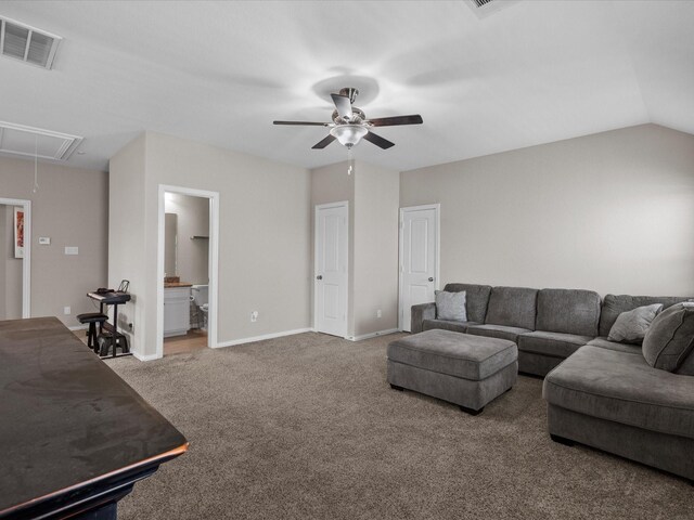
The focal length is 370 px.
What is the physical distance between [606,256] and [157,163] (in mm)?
5301

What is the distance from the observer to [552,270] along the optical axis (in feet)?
15.2

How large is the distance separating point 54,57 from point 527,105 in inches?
154

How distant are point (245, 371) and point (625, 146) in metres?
4.80

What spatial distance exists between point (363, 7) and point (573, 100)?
90.8 inches

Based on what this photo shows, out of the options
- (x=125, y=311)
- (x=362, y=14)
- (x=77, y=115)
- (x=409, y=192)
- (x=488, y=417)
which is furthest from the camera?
(x=409, y=192)

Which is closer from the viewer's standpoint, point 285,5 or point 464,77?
point 285,5

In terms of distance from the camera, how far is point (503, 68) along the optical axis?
285 cm

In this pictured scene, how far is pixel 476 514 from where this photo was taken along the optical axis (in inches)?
71.3

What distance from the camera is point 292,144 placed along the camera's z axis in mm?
4828

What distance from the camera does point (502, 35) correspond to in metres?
2.44

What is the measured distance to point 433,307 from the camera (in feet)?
16.3

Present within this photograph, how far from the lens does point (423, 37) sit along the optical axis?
2477mm

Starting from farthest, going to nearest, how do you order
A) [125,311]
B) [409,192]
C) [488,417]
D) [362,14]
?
[409,192], [125,311], [488,417], [362,14]

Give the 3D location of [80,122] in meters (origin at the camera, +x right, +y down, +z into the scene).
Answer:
(-2.89, -1.49, 4.06)

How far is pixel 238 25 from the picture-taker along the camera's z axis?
2.34 meters

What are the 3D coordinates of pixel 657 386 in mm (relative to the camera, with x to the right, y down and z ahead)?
(1858, 756, 2238)

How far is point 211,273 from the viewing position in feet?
16.4

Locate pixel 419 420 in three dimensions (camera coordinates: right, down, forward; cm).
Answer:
(54, 122, 283)

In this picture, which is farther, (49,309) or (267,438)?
(49,309)

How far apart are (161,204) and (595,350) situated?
15.5 feet

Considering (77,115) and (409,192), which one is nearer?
(77,115)

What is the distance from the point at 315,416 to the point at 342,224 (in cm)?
329
